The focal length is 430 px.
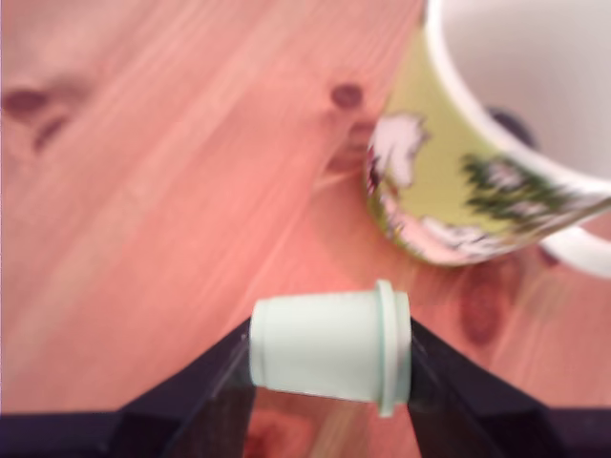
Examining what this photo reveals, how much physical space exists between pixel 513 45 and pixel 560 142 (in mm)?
38

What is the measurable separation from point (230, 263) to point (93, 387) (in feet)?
0.192

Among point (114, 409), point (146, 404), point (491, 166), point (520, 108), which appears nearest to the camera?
point (146, 404)

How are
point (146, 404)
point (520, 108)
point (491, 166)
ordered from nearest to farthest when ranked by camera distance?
1. point (146, 404)
2. point (491, 166)
3. point (520, 108)

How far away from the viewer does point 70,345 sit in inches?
5.52

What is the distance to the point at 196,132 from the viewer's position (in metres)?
0.173

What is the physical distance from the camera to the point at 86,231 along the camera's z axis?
0.502 feet

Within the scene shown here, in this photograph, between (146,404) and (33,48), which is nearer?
(146,404)

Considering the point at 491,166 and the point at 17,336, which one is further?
the point at 17,336

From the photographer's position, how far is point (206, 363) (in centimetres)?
9.7

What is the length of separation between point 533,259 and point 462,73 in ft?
0.271

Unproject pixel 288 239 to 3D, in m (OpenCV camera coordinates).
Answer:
(-0.007, 0.003, 0.165)

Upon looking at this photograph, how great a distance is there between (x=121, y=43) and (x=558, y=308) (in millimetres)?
210

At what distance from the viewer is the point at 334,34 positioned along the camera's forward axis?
203mm

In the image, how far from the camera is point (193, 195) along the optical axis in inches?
6.47

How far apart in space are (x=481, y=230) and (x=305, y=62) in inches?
4.47

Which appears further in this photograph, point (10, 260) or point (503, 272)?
point (503, 272)

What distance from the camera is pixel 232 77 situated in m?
0.185

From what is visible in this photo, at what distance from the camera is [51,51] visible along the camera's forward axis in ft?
0.570

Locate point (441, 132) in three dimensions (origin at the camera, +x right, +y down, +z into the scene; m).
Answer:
(0.034, -0.025, 0.109)

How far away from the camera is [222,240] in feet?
0.526

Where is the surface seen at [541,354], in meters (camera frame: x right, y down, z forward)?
(0.090, 0.047, 0.167)

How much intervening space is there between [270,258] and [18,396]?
90mm
